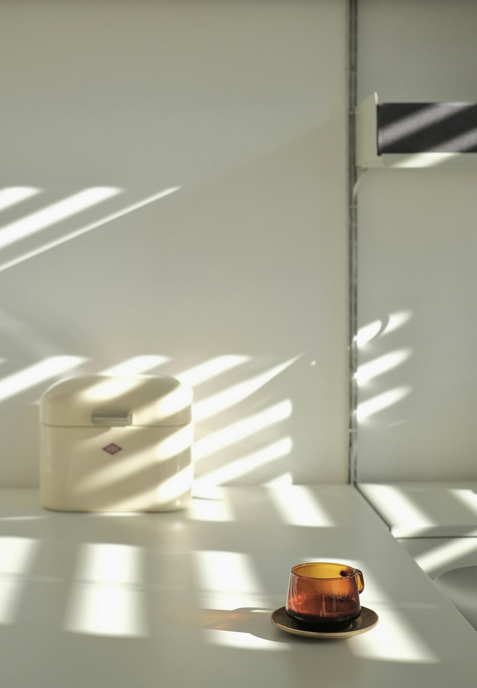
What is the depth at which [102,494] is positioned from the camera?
71.1 inches

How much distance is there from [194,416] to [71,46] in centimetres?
102

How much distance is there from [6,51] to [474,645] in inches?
68.8

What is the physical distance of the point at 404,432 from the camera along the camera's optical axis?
83.7 inches

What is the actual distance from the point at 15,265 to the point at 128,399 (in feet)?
1.71

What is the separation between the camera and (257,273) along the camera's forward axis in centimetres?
206

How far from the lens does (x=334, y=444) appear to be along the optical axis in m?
2.11

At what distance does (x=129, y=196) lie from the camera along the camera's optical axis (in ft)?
6.66

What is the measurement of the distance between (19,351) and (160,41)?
0.89 metres

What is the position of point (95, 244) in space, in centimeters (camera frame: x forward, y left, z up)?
(204, 38, 26)

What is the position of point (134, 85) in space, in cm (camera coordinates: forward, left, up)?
(201, 27, 67)

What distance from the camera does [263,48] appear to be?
2023mm

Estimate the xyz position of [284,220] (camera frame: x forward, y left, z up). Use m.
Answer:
(2.06, -0.12, 0.33)

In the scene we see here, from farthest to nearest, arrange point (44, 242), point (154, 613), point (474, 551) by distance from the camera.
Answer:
point (44, 242)
point (474, 551)
point (154, 613)

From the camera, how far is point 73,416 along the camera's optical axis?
5.88 ft

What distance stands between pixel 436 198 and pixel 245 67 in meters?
0.62

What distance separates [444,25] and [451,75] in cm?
13

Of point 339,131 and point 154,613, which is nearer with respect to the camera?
point 154,613

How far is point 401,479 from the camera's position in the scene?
213 cm

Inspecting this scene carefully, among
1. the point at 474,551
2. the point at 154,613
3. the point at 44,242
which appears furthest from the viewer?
the point at 44,242

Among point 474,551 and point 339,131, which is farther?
point 339,131

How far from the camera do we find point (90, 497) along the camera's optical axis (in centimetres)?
180
